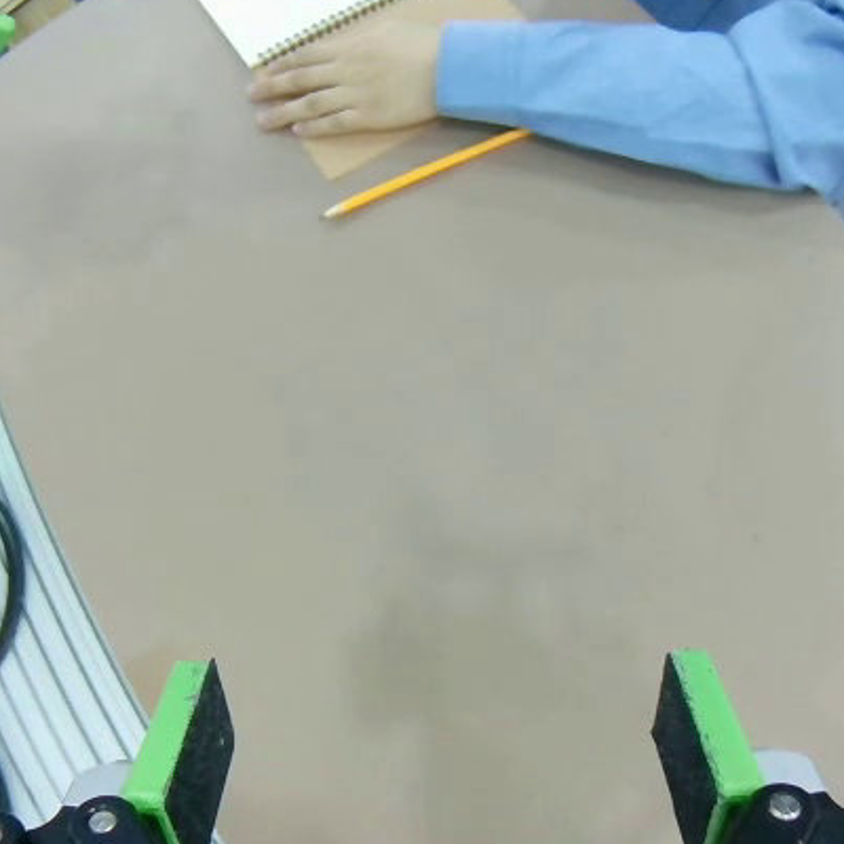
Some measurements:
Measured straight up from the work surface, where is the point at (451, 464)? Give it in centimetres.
0.0 cm

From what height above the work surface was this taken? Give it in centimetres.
46.7 cm

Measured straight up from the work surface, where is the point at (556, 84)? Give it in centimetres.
5.7 cm

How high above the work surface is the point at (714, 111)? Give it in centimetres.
7.6 cm

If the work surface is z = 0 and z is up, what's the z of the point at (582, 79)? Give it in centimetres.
6.3 cm

